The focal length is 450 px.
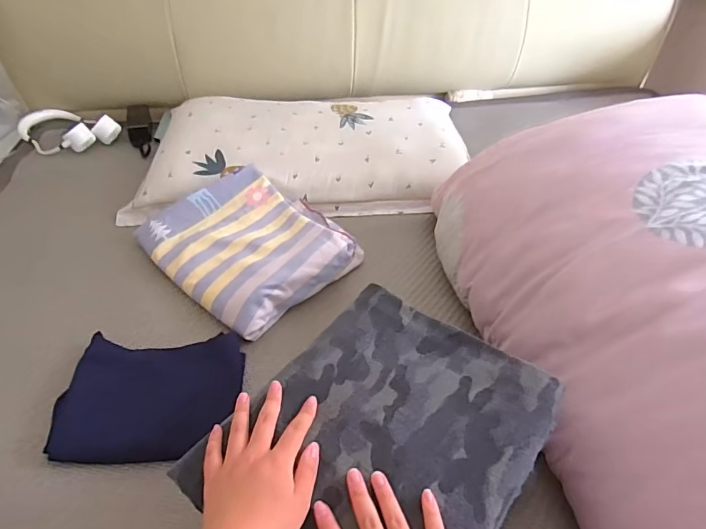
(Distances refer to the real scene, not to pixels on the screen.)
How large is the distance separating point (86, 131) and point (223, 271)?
2.194ft

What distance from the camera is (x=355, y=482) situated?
1.275 feet

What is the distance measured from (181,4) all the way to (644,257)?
1.175 m

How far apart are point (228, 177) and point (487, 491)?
710 millimetres

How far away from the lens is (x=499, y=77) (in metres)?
1.309

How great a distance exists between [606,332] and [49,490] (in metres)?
0.661

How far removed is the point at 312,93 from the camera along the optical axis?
1296 mm

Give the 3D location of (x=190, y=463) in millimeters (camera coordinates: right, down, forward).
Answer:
(-156, 190, 419)

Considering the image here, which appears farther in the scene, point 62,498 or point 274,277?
point 274,277

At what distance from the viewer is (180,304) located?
730 mm

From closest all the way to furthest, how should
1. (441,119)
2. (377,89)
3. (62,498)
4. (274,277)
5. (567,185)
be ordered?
(62,498) → (567,185) → (274,277) → (441,119) → (377,89)

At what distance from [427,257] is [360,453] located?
46.5 centimetres

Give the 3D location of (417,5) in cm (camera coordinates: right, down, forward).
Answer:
(16.2, -66.4, 114.8)

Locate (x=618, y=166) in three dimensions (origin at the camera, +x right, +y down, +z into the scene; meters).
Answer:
(0.340, -0.126, 0.593)

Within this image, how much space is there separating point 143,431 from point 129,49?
1487mm

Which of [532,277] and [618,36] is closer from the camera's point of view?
[532,277]

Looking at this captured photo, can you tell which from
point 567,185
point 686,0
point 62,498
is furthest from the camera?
point 686,0

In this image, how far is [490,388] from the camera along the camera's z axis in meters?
0.452

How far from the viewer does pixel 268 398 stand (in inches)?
17.62

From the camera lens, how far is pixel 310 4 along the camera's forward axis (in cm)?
113.7

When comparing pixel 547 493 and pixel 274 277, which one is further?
pixel 274 277

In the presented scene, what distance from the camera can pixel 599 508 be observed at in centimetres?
43.3

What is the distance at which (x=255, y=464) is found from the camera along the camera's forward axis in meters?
0.384
